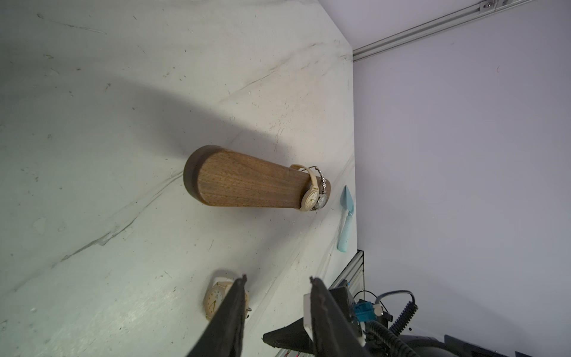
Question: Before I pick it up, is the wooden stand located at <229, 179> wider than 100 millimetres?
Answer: no

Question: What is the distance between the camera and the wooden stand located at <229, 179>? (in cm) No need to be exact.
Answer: 18

